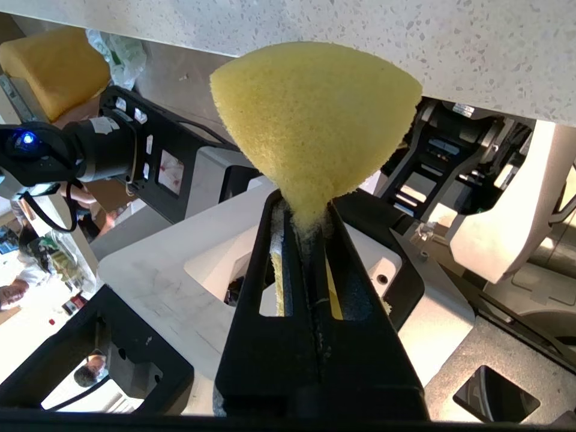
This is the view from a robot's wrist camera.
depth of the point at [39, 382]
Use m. 0.236 metres
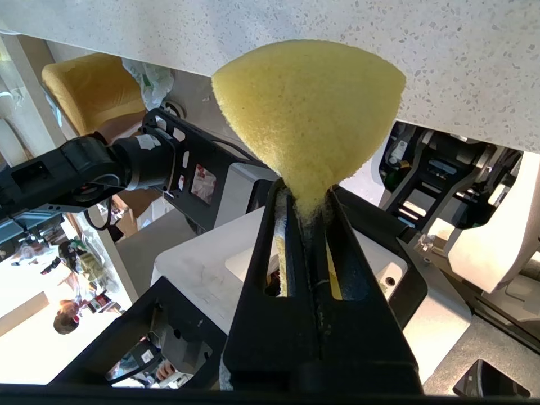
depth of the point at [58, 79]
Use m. 1.920 metres
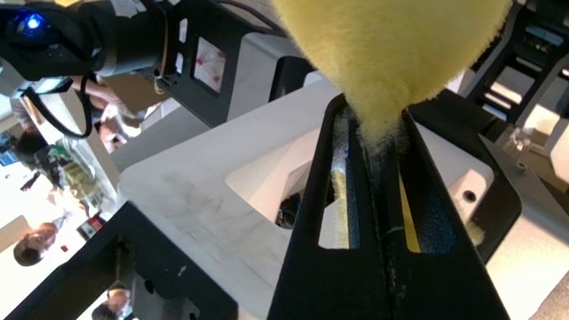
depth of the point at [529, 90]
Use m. 0.848 metres
